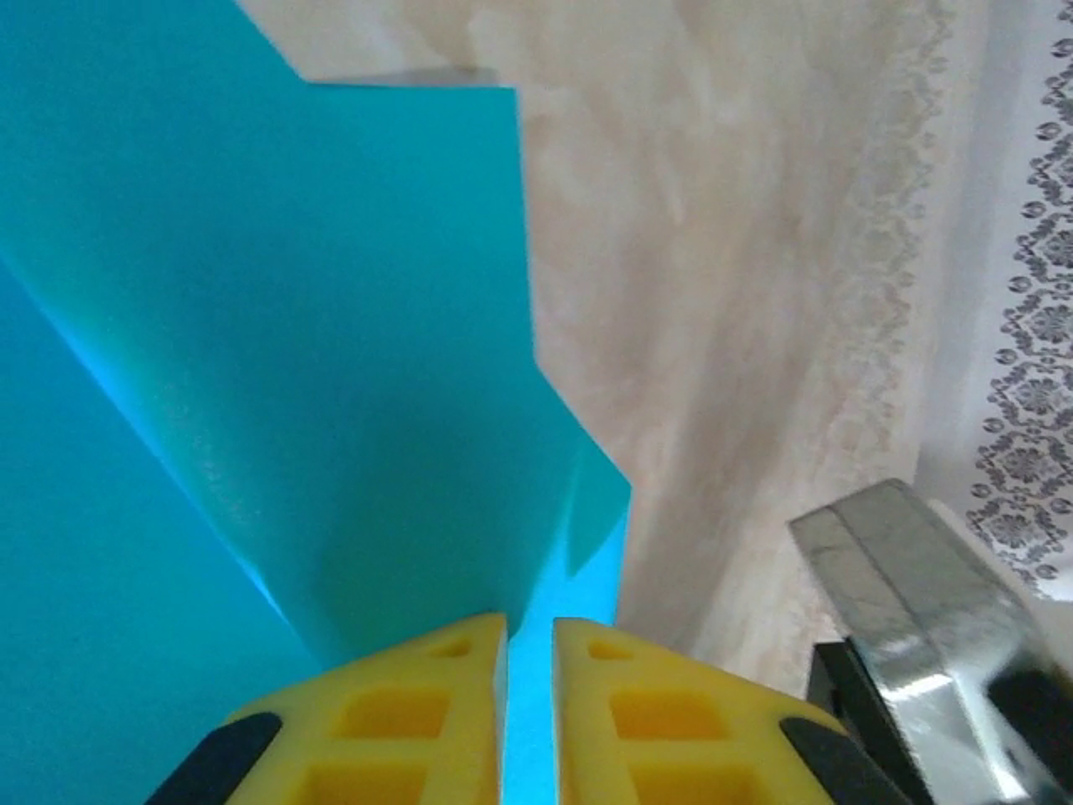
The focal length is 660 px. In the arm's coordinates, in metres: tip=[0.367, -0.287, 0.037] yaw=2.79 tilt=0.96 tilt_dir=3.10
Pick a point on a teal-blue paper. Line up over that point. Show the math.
Teal-blue paper: at (277, 260)
Where the gripper would land: (432, 607)
Gap right in the picture ≈ -0.028 m
Gap up in the picture ≈ 0.054 m
Picture right, in the arm's axes = (cos(yaw), sin(yaw)) = (cos(2.79), sin(2.79)) = (-0.939, 0.344)
Picture up, in the arm's axes = (-sin(yaw), cos(yaw)) = (-0.344, -0.939)
Move = gap right * picture right + gap up * picture up = -0.028 * (-0.939, 0.344) + 0.054 * (-0.344, -0.939) = (0.008, -0.060) m
New position = tip + move = (0.367, -0.287) + (0.008, -0.060) = (0.375, -0.347) m
Distance to move = sqrt(0.008^2 + (-0.060)^2) = 0.061 m
Already lined up (within 0.02 m)? 0.061 >= 0.02, so no
